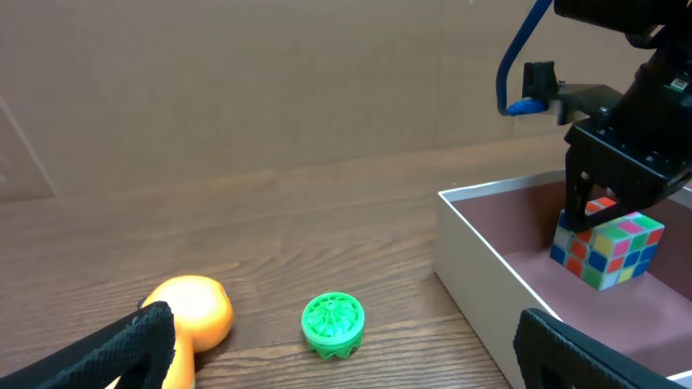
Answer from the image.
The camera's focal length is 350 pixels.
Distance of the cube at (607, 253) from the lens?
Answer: 294 millimetres
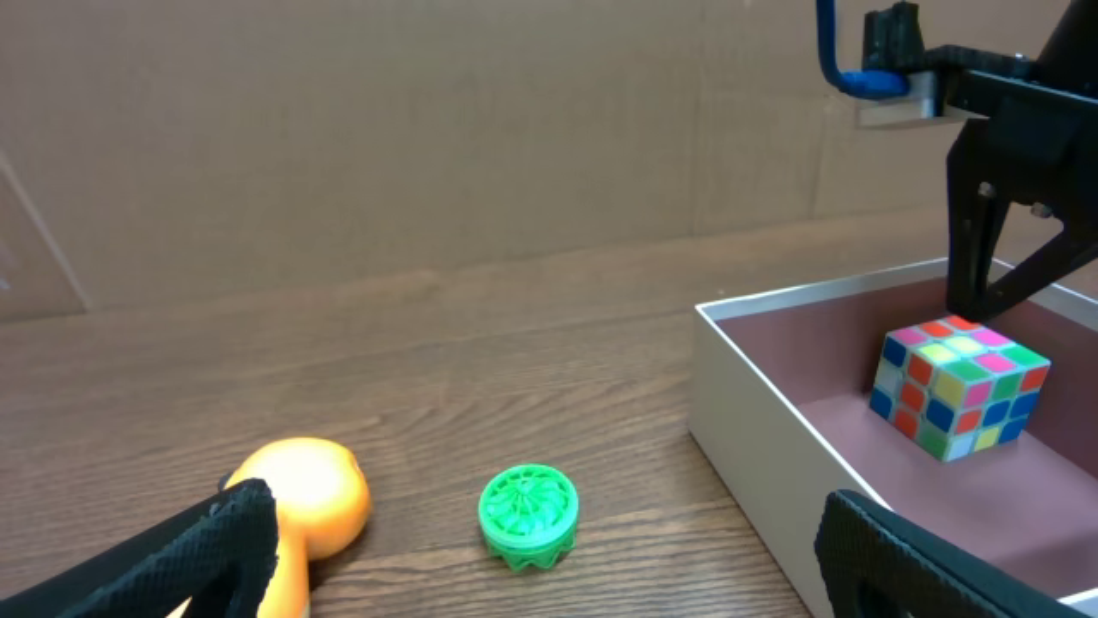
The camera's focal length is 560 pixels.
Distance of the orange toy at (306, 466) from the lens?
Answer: 271 millimetres
